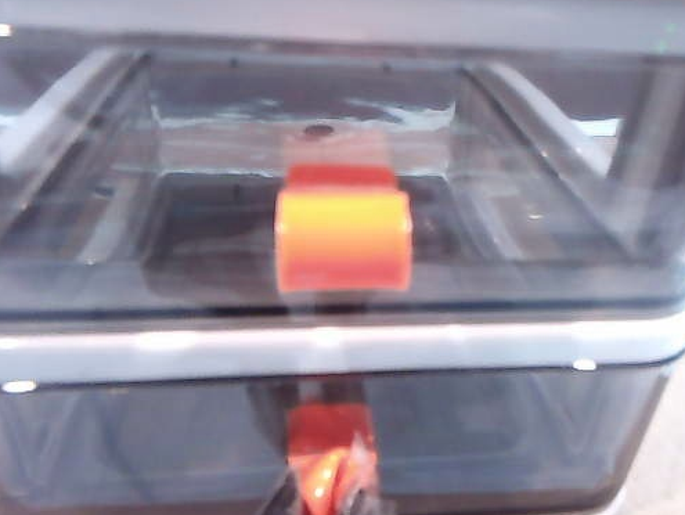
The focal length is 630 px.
If you stretched a string from the spot at pixel column 393, row 125 straight to the drawer at column 346, row 342, how long would it be (cm)?
=> 4
depth of the spot at pixel column 393, row 125
Report lengths in cm.
=> 9
The drawer at column 346, row 342 — depth (cm)?
=> 10
The spot at pixel column 375, row 168 is how far from the camera (cm)?
=> 9
Distance of the spot at pixel column 649, row 115 from the lens (cm)?
=> 8
From this vantage point, how far off is the spot at pixel column 406, row 380 (cm)?
=> 10
